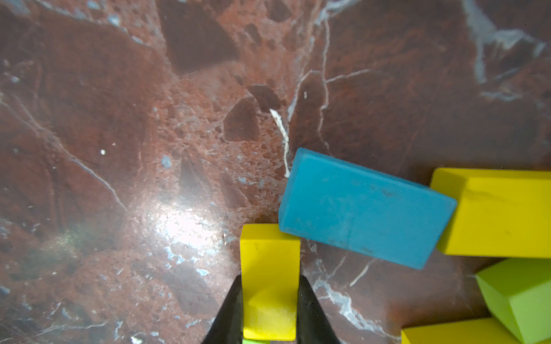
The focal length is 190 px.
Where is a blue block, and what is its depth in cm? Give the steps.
Position in the image: (349, 207)
Edge pixels: (354, 250), (378, 171)
Span in the image = √((378 - 354)² + (250 - 171)²) = 83 px
Real span ≈ 3.0 cm
Distance = focal length × real span / span in the image = 190 × 3.0 / 83 = 6.9 cm
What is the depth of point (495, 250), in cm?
7.5
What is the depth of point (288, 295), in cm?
8.3
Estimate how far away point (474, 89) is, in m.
0.074
